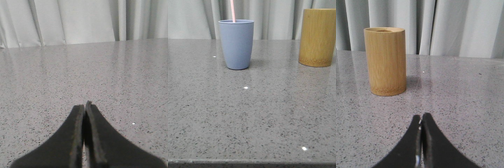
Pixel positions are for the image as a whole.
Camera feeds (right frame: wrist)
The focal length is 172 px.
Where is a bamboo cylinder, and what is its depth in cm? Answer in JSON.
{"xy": [384, 61], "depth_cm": 32.1}
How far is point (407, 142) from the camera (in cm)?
7.8
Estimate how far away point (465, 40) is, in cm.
68.5
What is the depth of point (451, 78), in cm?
46.1
